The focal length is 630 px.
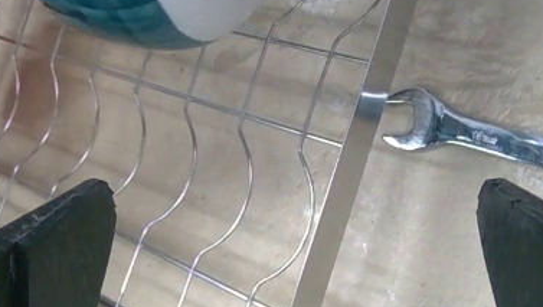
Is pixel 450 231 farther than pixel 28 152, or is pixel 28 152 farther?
pixel 28 152

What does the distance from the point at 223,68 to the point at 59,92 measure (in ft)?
0.468

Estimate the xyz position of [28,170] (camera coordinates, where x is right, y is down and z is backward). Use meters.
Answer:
(-0.176, 0.012, -0.463)

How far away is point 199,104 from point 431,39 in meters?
0.148

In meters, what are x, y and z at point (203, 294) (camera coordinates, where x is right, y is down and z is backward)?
(-0.039, 0.082, -0.370)

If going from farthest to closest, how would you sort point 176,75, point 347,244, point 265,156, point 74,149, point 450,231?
point 74,149 → point 176,75 → point 265,156 → point 347,244 → point 450,231

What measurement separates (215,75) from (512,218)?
0.925 ft

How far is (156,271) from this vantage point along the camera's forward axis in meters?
0.390

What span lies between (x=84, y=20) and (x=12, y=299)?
0.455 ft

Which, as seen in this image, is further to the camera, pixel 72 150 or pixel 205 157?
pixel 72 150

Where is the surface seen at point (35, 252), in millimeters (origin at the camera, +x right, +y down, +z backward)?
(-40, 17, -108)

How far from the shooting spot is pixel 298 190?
34.7 cm

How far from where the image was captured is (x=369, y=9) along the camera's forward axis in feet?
1.115

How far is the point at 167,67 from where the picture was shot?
0.409 metres

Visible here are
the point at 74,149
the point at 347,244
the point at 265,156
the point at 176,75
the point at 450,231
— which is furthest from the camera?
the point at 74,149

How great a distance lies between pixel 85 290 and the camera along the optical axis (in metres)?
0.133

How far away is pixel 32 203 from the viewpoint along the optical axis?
17.89 inches

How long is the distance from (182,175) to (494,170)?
18.8 cm

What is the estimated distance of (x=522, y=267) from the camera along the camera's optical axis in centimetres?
12.1

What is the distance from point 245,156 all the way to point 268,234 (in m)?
0.048

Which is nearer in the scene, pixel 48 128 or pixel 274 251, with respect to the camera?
pixel 274 251

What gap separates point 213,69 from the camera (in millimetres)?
389

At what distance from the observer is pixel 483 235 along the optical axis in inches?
5.77
